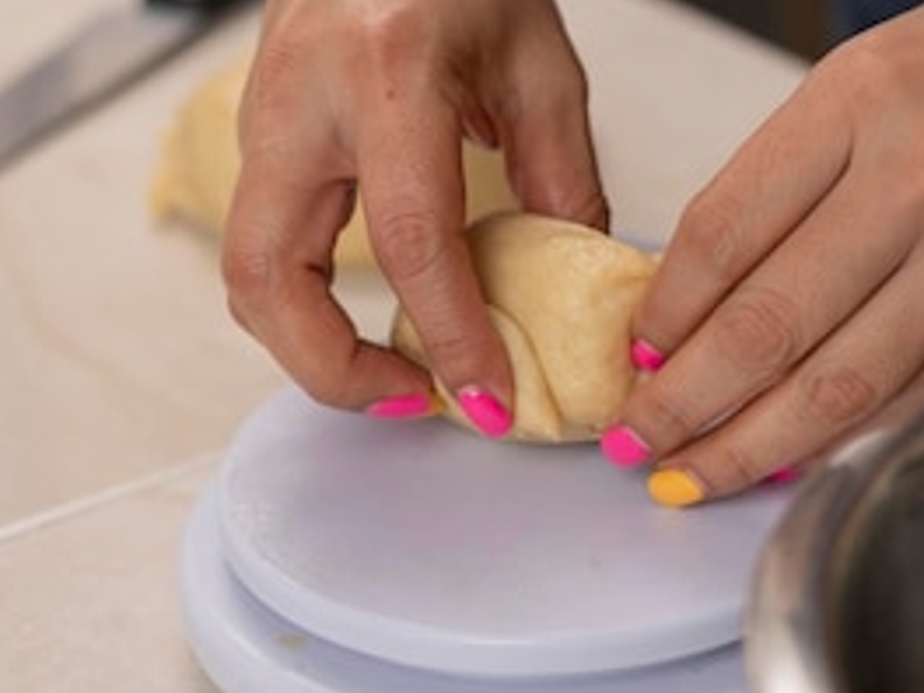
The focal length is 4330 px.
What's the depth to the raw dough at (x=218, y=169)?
It's about 50.5 inches away.
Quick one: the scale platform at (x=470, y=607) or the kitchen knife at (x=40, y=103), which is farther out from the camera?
The kitchen knife is more distant.
